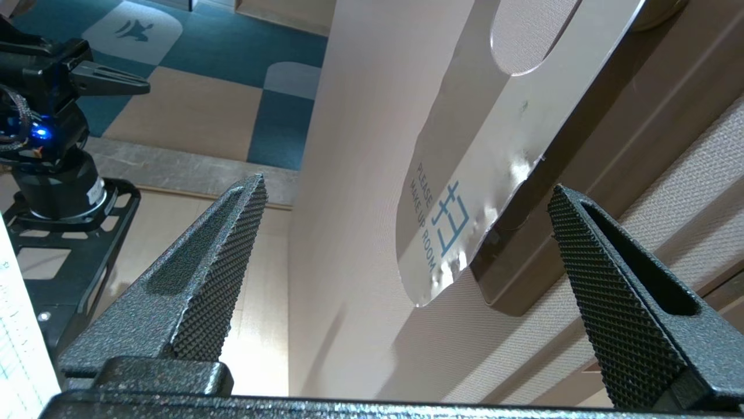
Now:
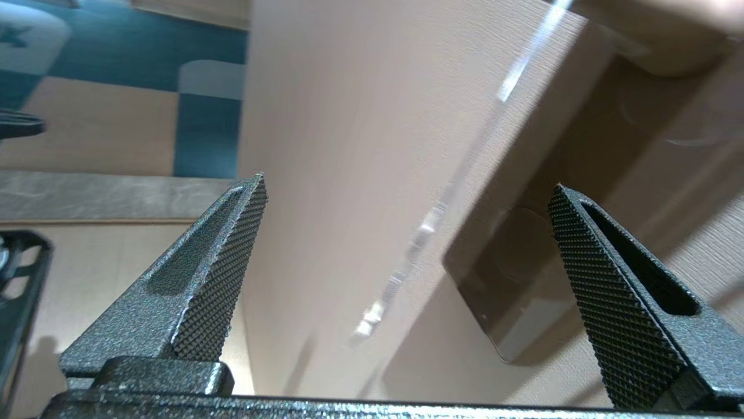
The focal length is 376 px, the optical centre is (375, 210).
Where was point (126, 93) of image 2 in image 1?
[219, 86]
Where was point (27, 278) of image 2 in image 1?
[118, 217]
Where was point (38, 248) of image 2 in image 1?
[129, 195]
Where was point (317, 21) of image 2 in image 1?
[386, 17]
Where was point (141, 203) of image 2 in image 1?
[216, 182]
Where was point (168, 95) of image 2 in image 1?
[254, 90]
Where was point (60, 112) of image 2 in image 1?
[164, 97]
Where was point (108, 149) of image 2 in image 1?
[197, 132]
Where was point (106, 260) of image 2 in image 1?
[180, 227]
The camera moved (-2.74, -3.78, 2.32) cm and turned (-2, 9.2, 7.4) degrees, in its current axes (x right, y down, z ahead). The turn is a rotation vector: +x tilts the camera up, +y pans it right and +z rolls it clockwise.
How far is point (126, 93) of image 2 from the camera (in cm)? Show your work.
Same point in image 1: (219, 86)
Lens distortion: small
Without the rotation = (219, 86) rotated by (2, -9.2, -7.4) degrees = (122, 87)
Disparity in y = 87 - 93 = -6 px, too small to triangulate
Estimated depth ≈ 166.8 cm
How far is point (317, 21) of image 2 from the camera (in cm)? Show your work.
Same point in image 1: (386, 17)
Lens distortion: small
Without the rotation = (386, 17) rotated by (2, -9.2, -7.4) degrees = (298, 1)
Disparity in y = 1 - 21 = -20 px
Pixels from centre = 1 - 210 = -209 px
Depth = (focal length × move down - pixels from centre × move ahead) / disparity = (376 × (-3.78) - (-209) × 2.32) / (-20) = (-1421.28 - (-484.88)) / (-20) = -936.4 / (-20) = 46.8 cm
